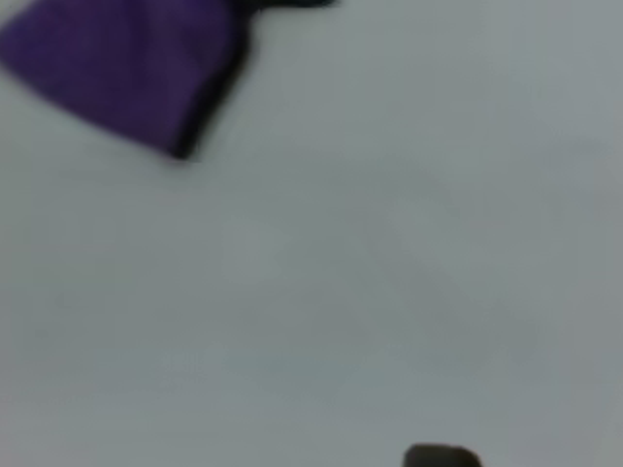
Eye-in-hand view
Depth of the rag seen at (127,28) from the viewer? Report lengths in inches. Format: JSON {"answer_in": 23.0}
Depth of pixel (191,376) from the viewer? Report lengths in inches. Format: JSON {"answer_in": 19.7}
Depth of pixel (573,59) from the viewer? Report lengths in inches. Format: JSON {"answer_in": 23.8}
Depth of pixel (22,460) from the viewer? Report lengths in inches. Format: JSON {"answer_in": 18.7}
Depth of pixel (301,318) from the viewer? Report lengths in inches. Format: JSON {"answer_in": 20.4}
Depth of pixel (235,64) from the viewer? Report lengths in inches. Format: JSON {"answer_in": 22.8}
